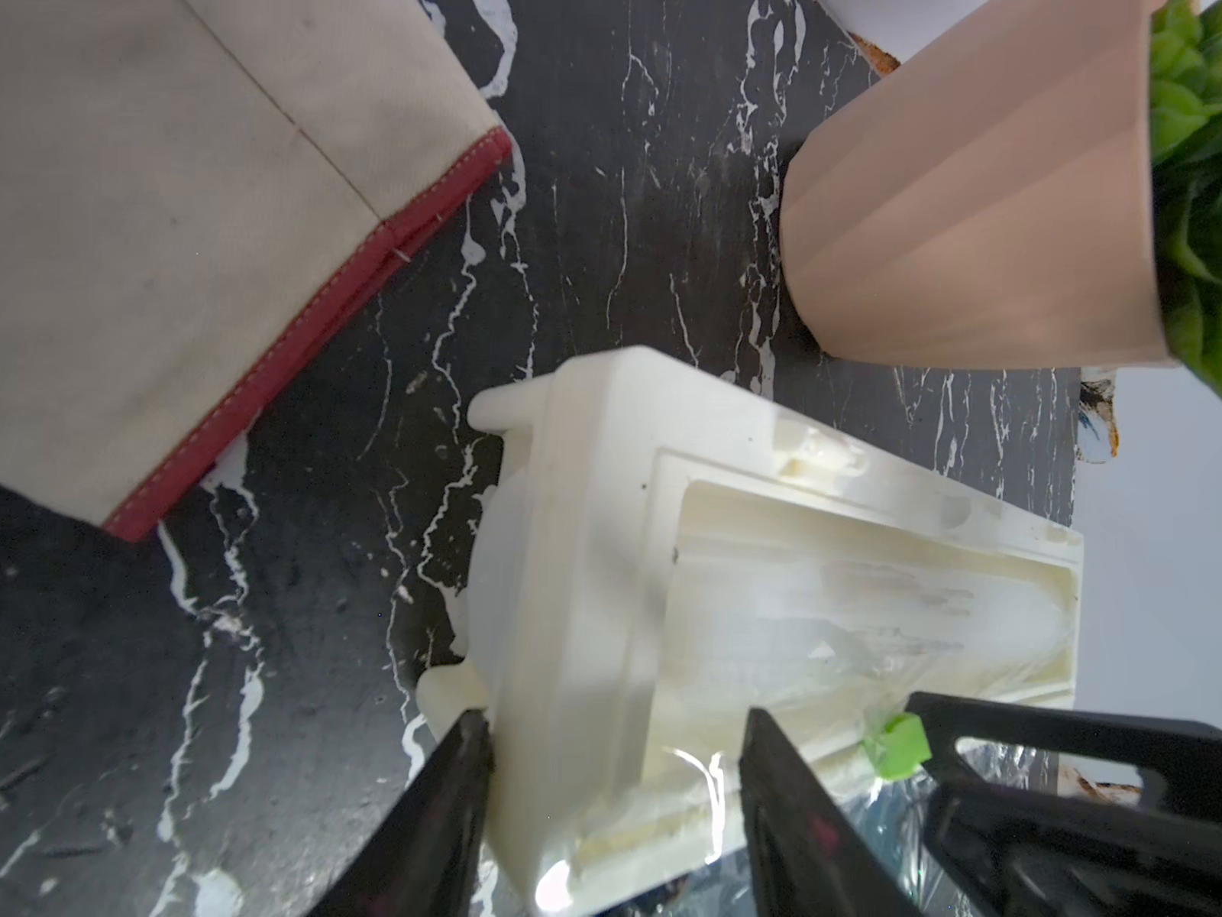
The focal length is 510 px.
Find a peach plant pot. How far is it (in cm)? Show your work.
Location: (968, 246)
Endpoints: (784, 192), (1149, 179)
Apparent size = √((1149 − 784)² + (192 − 179)²) = 365 px
Real size ≈ 11.9 cm
Distance from the camera = focal length × real size / apparent size = 510 × 11.9 / 365 = 16.6 cm
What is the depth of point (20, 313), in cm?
9.2
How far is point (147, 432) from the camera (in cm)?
10.1
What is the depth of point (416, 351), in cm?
14.1
